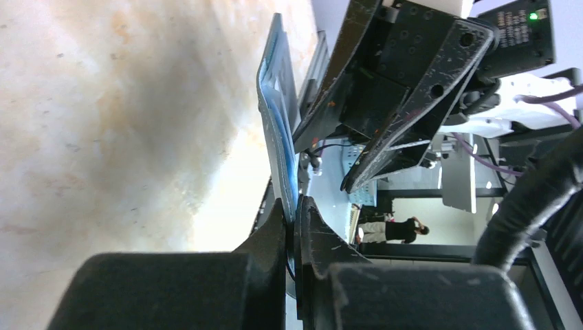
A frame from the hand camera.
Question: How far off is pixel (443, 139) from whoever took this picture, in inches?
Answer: 41.2 inches

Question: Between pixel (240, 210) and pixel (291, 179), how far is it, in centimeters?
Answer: 16.8 centimeters

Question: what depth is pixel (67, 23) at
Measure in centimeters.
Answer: 13.2 centimeters

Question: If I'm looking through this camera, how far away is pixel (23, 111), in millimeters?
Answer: 115 millimeters

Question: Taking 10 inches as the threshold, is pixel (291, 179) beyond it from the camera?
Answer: No

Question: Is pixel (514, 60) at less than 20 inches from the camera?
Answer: Yes

